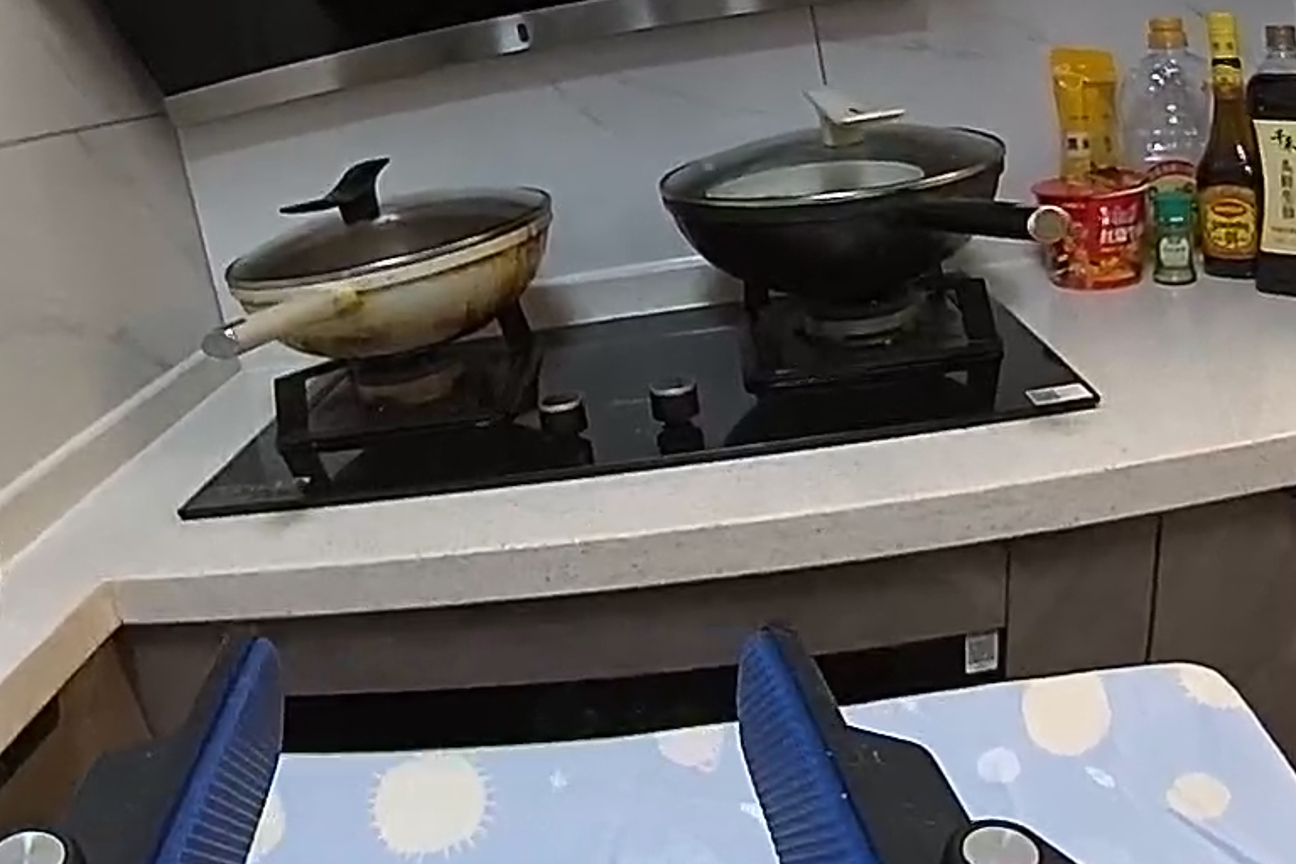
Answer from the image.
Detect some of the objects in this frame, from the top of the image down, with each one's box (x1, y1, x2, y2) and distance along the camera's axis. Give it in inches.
1. clear plastic bottle: [1120, 15, 1208, 240], 38.0 in
2. yellow food packet: [1050, 47, 1119, 179], 40.4 in
3. black wok: [662, 93, 1066, 305], 30.8 in
4. frying pan with lid: [202, 159, 552, 361], 34.3 in
5. red food container: [1034, 172, 1151, 289], 37.6 in
6. black gas stove: [181, 275, 1099, 518], 37.6 in

